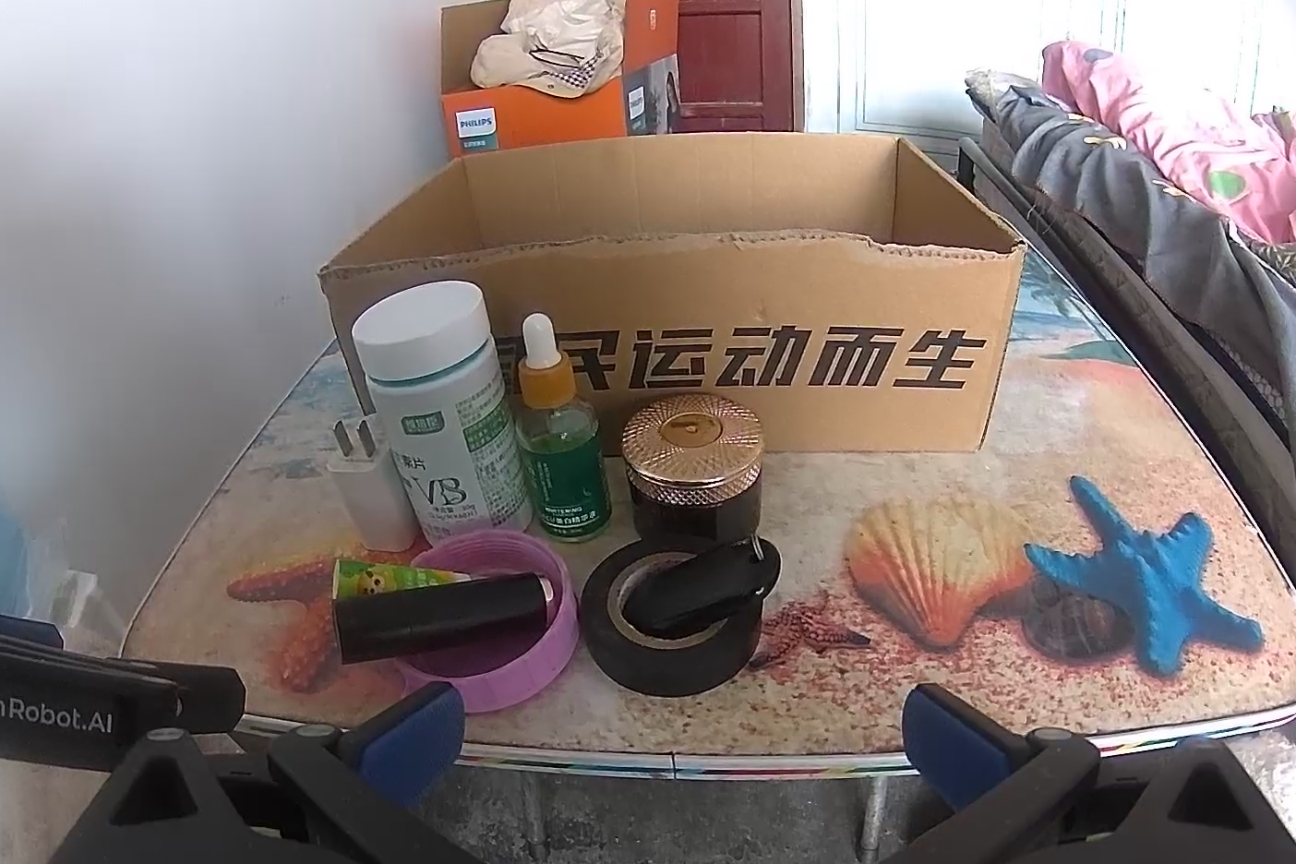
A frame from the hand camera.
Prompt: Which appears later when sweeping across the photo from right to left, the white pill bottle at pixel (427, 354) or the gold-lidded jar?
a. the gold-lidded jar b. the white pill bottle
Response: b. the white pill bottle

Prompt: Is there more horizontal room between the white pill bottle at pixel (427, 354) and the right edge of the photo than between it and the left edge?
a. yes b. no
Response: a. yes

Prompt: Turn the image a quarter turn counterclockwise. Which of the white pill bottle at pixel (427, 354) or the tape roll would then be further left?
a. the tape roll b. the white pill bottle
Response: b. the white pill bottle

